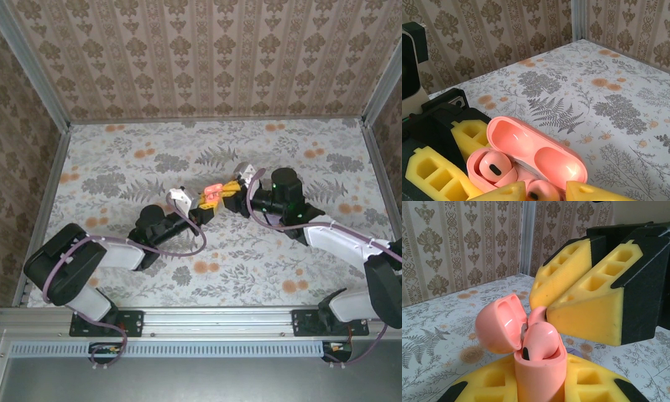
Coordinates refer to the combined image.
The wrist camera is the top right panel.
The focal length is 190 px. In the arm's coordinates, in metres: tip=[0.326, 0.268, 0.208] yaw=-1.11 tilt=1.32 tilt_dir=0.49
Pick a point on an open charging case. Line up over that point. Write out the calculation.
Open charging case: at (535, 149)
Spot straight below the gripper: (546, 190)
Gap right in the picture ≈ -0.004 m
Gap up in the picture ≈ 0.017 m
Picture right, in the arm's axes = (cos(yaw), sin(yaw)) = (cos(-1.11), sin(-1.11)) = (0.445, -0.896)
Picture up, in the arm's axes = (-sin(yaw), cos(yaw)) = (0.896, 0.445)
Move = gap right × picture right + gap up × picture up = -0.004 × (0.445, -0.896) + 0.017 × (0.896, 0.445) = (0.013, 0.011) m
New position = tip + move = (0.326, 0.268) + (0.013, 0.011) = (0.339, 0.279) m
Length of the move = √(0.013² + 0.011²) = 0.017 m
Lined up before the move (within 0.02 m)? 0.017 < 0.02, so yes
